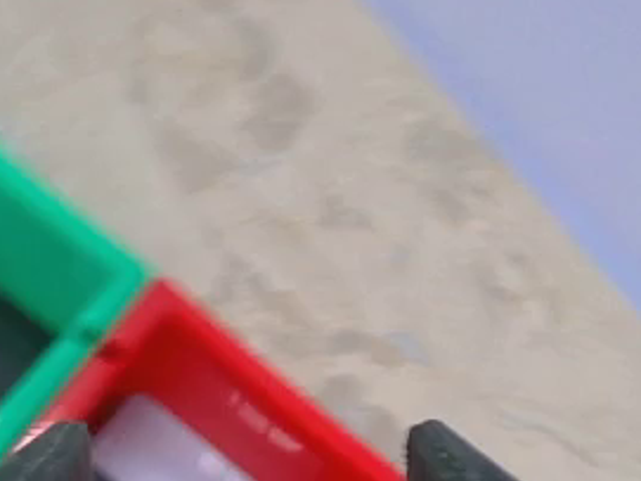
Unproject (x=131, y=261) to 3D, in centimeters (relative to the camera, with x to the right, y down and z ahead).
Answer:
(-6.4, 0.7, 31.2)

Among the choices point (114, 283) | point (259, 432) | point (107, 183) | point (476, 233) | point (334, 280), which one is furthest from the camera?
point (476, 233)

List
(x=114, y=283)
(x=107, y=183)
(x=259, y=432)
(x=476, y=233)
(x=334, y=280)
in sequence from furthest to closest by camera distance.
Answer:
(x=476, y=233) → (x=334, y=280) → (x=107, y=183) → (x=259, y=432) → (x=114, y=283)

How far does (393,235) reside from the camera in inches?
18.75

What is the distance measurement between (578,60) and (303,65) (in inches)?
5.48

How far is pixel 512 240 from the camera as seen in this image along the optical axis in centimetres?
51.4

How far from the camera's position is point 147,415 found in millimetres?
353

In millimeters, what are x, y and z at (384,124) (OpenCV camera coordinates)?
(33, -61, 507)

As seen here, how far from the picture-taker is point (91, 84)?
0.432m

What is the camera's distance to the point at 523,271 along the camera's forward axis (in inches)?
20.00

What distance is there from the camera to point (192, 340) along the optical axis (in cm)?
31.5

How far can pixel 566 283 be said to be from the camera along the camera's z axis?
51.9 centimetres

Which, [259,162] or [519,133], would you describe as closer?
[259,162]

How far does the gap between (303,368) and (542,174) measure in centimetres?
19.8

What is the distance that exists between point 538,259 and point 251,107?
6.94 inches

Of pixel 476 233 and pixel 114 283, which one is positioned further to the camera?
pixel 476 233

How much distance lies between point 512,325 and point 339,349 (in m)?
0.106

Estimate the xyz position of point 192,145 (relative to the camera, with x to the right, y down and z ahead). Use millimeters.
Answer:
(-61, -44, 444)

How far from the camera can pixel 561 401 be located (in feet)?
1.578

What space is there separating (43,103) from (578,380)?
0.990 feet

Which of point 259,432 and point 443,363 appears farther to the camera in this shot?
point 443,363

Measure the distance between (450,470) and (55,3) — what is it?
380 mm

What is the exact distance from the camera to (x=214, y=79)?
46.7 cm
